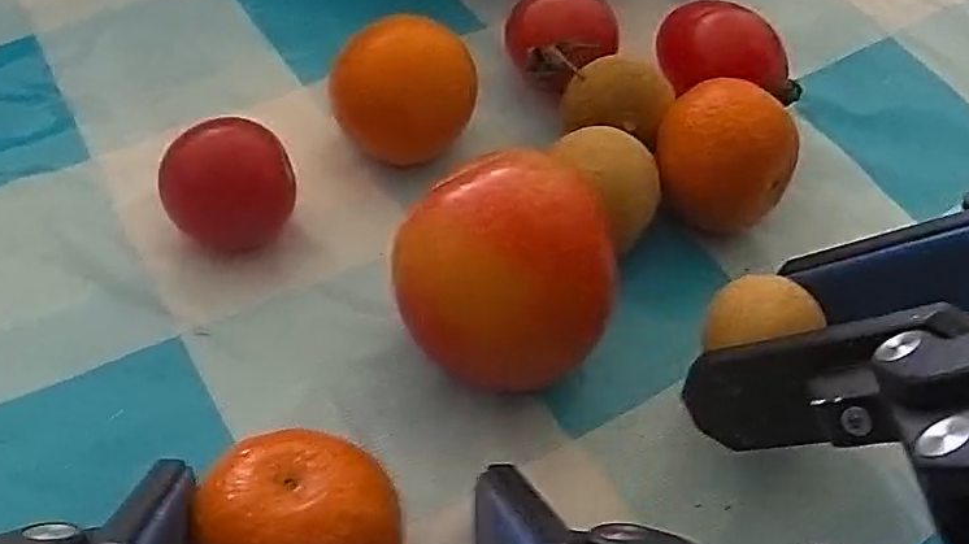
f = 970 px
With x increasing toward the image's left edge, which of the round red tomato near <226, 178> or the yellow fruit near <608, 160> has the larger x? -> the round red tomato
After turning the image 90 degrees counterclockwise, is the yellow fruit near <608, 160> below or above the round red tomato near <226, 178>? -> above
